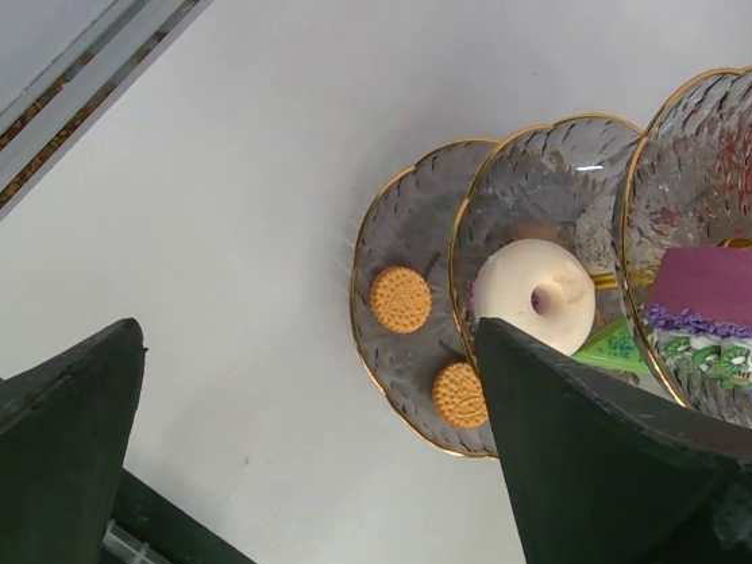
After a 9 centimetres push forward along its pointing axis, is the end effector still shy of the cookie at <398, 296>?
yes

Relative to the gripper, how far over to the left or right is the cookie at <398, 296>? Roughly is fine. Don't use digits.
six centimetres right

